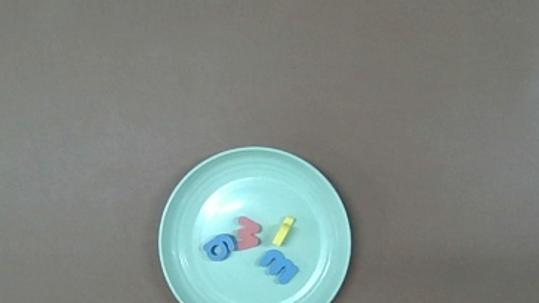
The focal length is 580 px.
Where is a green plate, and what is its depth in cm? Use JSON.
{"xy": [246, 299], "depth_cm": 61.6}
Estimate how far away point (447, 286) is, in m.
0.623
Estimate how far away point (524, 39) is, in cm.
61.5
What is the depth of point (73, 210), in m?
0.619
